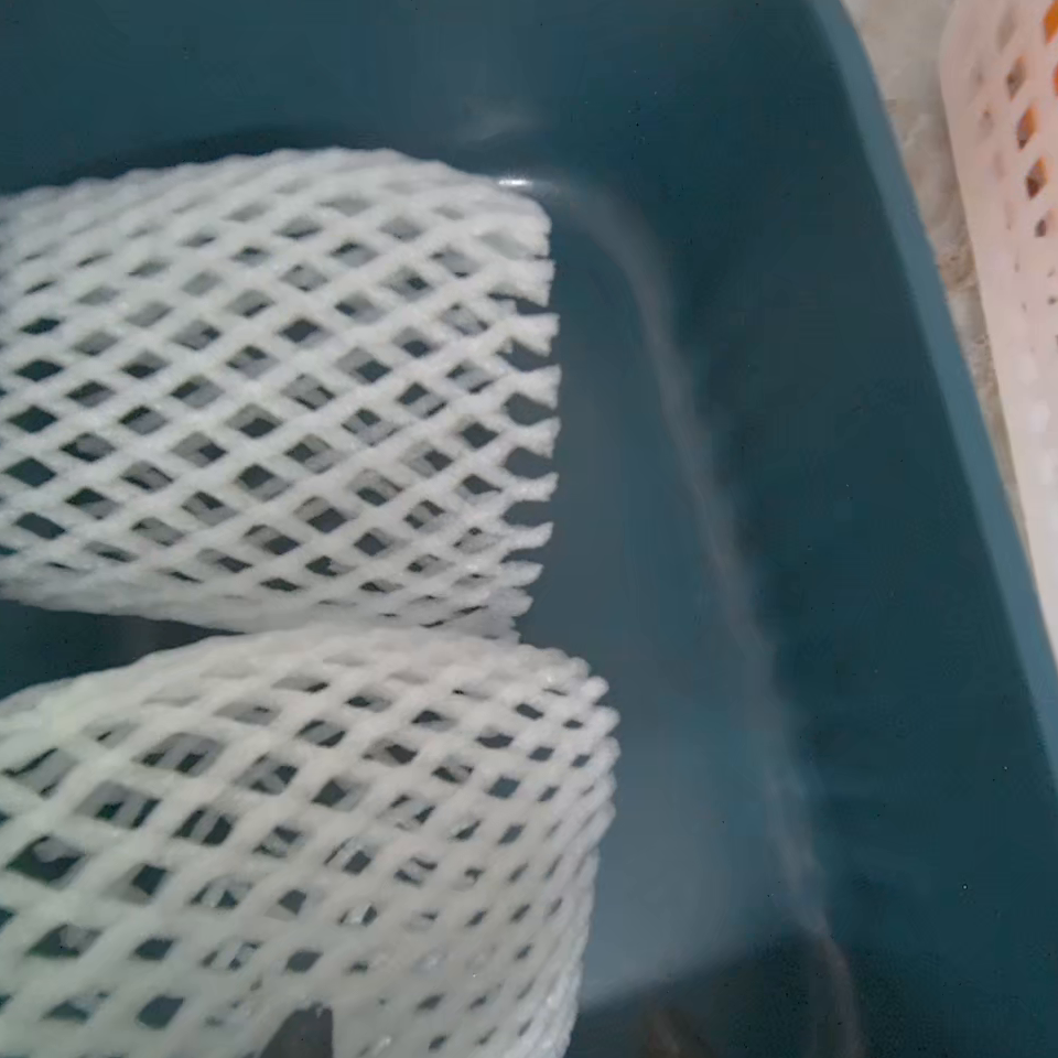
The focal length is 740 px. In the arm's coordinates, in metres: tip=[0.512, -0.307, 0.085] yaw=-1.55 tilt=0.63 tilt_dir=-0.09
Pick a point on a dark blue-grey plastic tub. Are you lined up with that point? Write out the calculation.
Dark blue-grey plastic tub: pixel (889, 514)
Where the gripper would land if lowered vertically: (483, 964)
Offset right in the image ≈ 0.066 m
Offset up in the image ≈ 0.067 m
Image right, in the arm's axes = (cos(yaw), sin(yaw)) = (cos(-1.55), sin(-1.55)) = (0.021, -1.000)
Image up, in the arm's axes = (-sin(yaw), cos(yaw)) = (1.000, 0.021)
Move = offset right × image right + offset up × image up = 0.066 × (0.021, -1.000) + 0.067 × (1.000, 0.021) = (0.068, -0.065) m
New position = tip + move = (0.512, -0.307) + (0.068, -0.065) = (0.580, -0.372) m
Length of the move = √(0.068² + (-0.065)²) = 0.094 m
Lined up (within 0.02 m)? 0.094 ≥ 0.02, so no
